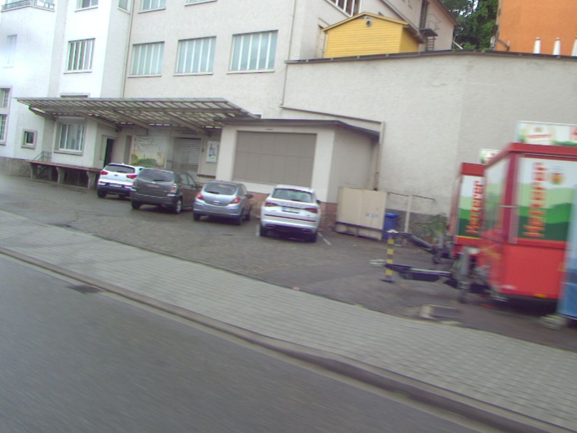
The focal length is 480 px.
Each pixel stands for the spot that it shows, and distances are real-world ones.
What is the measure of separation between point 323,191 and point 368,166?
126 inches

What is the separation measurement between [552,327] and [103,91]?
3302cm

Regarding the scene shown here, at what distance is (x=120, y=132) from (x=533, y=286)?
32248mm

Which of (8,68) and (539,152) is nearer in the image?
(539,152)

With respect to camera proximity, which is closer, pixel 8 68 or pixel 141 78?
pixel 141 78

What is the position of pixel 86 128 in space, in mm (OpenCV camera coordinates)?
(-13413, -5689, 34388)

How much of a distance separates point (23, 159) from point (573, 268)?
38.0m

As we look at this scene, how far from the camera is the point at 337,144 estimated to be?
1932cm

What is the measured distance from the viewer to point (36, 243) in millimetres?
10674

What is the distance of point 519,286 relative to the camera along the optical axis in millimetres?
6708

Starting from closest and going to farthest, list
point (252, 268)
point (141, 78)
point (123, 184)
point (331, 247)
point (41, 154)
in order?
point (252, 268), point (331, 247), point (123, 184), point (141, 78), point (41, 154)

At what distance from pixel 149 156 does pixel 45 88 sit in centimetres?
1037

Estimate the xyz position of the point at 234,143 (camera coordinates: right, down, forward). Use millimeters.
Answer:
(-2420, -3259, 22775)

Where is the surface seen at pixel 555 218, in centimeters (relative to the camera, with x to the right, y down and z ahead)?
(392, 3, 659)

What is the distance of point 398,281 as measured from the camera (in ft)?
31.0

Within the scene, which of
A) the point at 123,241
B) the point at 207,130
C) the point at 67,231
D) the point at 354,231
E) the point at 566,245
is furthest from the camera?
the point at 207,130

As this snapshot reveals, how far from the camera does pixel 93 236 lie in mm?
12390

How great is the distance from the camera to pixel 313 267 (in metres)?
10.4

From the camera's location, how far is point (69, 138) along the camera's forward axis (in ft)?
125

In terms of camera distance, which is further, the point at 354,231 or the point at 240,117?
the point at 240,117

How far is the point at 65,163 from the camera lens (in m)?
35.8

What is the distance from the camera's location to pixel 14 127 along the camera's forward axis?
3666 cm

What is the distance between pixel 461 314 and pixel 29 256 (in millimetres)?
7474
